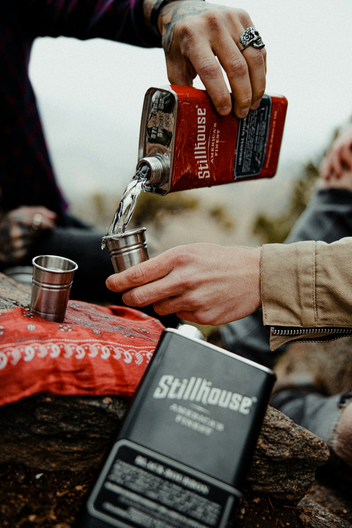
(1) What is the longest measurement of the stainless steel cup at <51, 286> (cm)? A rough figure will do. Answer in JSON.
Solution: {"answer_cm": 6}
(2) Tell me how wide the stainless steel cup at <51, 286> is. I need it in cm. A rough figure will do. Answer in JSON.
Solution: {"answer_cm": 4}
